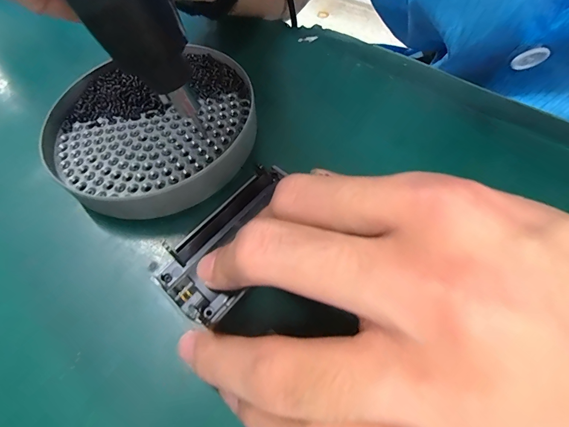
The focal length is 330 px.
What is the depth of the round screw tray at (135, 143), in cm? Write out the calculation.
Edges: (42, 132), (257, 132)
Physical span ≈ 12.1 cm
Apparent span = 257 - 42 = 215 px
Depth = focal length * physical span / apparent span = 330 * 12.1 / 215 = 18.6 cm
